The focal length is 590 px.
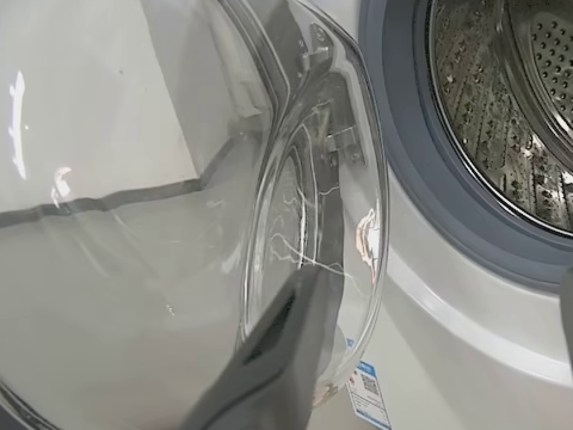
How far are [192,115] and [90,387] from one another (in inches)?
5.04

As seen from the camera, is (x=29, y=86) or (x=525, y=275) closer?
(x=29, y=86)

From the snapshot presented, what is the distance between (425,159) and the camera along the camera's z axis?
0.536m

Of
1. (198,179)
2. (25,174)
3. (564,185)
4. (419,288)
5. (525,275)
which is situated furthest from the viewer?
(564,185)

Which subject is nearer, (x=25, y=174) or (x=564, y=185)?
(x=25, y=174)

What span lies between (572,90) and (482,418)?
41.9 cm

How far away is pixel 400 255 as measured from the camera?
22.83 inches

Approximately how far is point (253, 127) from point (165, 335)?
0.364 ft

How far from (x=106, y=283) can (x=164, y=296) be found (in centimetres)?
2.6

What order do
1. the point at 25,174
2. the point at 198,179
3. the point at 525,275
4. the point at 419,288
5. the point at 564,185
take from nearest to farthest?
the point at 25,174 → the point at 198,179 → the point at 525,275 → the point at 419,288 → the point at 564,185

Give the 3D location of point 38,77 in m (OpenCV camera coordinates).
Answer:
(-0.100, -0.057, 0.261)

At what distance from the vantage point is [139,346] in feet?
0.921

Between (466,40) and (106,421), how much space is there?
1.896ft

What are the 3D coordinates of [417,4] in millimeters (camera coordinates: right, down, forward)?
(111, -185, 491)

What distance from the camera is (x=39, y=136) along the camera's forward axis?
26.0 cm

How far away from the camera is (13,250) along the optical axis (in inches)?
9.96

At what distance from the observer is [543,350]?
48.2 centimetres

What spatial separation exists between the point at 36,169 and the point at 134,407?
0.365 ft

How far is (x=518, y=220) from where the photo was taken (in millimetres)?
525

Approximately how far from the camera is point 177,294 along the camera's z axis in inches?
11.44

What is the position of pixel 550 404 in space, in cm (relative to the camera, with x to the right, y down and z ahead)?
(22.6, 16.7, 47.8)

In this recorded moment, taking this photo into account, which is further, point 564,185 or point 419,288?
point 564,185

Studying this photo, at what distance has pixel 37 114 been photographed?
260 millimetres
